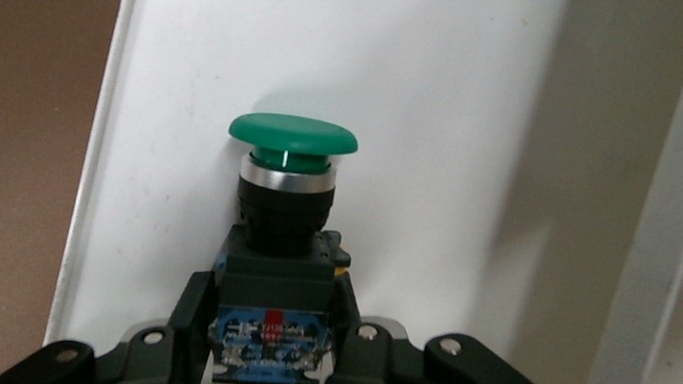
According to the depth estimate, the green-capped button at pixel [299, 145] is 5.1 inches from the camera.
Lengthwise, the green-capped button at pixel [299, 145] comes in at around 1.4 inches.
